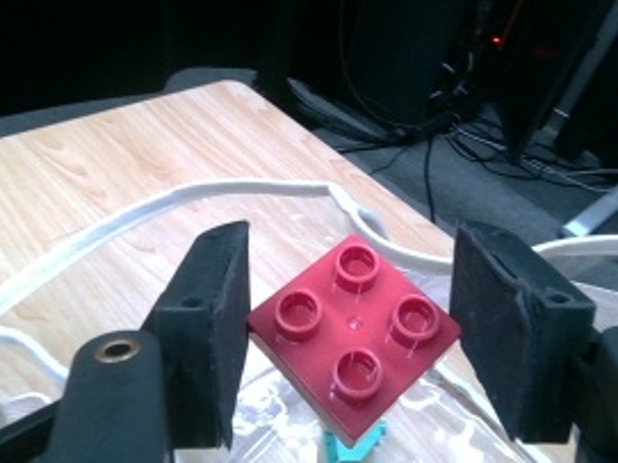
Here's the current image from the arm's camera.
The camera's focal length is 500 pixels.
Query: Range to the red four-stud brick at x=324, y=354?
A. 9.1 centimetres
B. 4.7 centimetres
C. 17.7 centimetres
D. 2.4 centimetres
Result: A
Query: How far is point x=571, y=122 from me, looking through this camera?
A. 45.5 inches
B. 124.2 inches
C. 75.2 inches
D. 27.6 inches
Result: C
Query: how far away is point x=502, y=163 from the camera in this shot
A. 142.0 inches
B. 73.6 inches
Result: B
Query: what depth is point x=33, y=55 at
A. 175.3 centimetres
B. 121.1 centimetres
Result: B
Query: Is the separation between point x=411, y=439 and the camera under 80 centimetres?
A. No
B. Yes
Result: B
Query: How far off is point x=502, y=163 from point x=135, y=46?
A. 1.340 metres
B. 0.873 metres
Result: A
